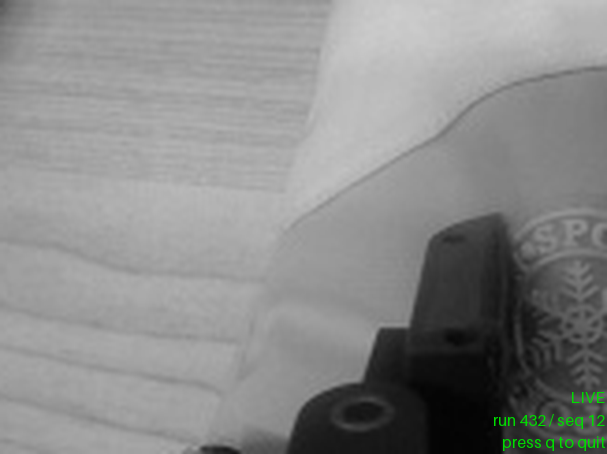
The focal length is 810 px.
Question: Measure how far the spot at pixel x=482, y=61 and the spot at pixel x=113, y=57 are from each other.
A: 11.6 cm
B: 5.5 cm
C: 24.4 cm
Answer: A

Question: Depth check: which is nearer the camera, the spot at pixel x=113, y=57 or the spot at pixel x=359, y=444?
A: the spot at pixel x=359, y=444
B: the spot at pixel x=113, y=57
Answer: A

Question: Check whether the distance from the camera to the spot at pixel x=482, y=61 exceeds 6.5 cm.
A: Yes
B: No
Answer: A

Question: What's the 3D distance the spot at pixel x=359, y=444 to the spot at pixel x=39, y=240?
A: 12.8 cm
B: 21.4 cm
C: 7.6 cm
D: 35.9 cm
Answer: A

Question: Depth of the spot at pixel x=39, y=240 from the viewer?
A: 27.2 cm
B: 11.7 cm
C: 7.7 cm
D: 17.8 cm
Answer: D

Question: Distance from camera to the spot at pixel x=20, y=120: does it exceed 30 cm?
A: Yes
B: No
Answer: B

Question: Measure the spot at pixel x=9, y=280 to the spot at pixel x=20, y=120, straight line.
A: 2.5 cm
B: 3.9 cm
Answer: B

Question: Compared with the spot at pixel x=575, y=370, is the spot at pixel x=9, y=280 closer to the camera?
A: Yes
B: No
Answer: B

